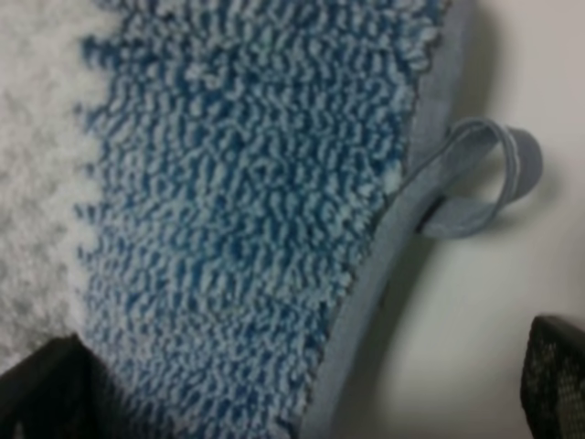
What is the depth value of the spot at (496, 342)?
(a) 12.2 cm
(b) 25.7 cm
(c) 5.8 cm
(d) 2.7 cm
(a)
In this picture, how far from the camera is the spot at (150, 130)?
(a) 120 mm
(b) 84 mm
(b)
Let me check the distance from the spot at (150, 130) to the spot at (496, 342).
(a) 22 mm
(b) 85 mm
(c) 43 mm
(b)
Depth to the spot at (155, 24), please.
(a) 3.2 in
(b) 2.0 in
(a)
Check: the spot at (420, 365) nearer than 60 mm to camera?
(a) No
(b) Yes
(a)
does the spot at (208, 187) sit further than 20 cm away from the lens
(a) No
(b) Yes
(a)
